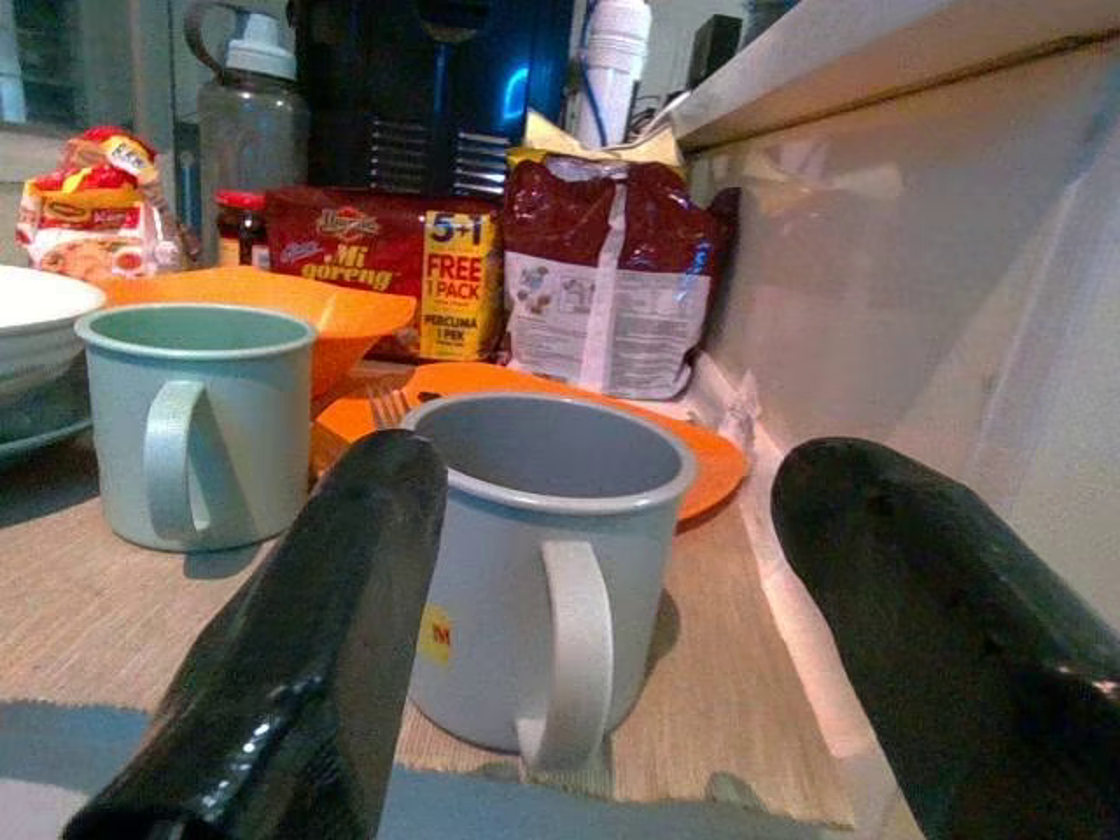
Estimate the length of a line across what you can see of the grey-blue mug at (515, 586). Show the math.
Actual size ~ 10.6 cm
Opposite edges: (476, 745), (562, 397)
Apparent size = sqrt((562 - 476)**2 + (745 - 397)**2) = 358 px
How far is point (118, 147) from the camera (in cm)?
51.0
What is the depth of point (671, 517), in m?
0.18
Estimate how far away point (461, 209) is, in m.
0.51
